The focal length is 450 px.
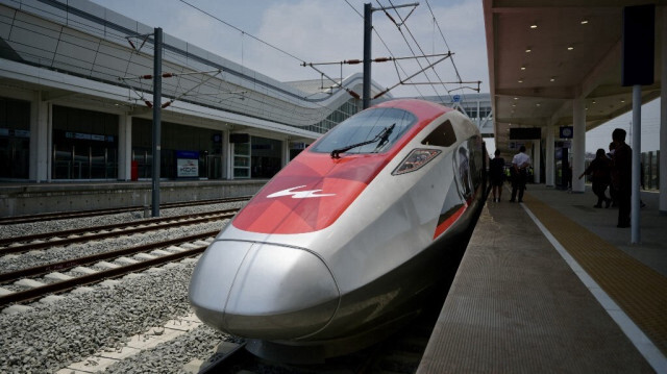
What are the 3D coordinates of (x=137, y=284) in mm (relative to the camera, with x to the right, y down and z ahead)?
(-2606, 1299, 5980)

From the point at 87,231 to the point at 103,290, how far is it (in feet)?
17.8

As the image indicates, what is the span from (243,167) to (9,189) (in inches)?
938

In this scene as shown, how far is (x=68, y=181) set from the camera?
21797 millimetres

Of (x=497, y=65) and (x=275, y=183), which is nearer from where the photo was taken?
(x=275, y=183)

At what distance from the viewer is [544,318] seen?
2.87 m

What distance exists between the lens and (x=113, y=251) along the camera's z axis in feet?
25.2

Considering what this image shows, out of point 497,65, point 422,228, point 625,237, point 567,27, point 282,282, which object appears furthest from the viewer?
point 497,65

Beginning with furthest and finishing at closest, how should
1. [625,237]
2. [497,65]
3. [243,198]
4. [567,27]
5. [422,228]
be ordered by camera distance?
1. [243,198]
2. [497,65]
3. [567,27]
4. [625,237]
5. [422,228]

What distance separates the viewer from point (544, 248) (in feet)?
16.9

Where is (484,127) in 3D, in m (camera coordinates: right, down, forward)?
(17.05, -6.72, 51.03)

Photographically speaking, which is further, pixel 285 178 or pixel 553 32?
pixel 553 32

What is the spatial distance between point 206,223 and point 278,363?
376 inches

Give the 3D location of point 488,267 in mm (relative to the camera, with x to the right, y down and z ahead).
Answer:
(1435, 744, 4180)

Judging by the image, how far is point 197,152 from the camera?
99.5 ft

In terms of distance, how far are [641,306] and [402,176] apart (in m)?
1.92

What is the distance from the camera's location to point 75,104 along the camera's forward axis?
2212 cm

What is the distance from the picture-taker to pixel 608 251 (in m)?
5.12

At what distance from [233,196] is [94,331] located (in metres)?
22.5

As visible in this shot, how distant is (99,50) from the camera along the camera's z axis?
2159 cm

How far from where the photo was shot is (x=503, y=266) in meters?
4.23

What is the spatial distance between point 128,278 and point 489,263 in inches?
192

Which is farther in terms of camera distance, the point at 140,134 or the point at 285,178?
the point at 140,134
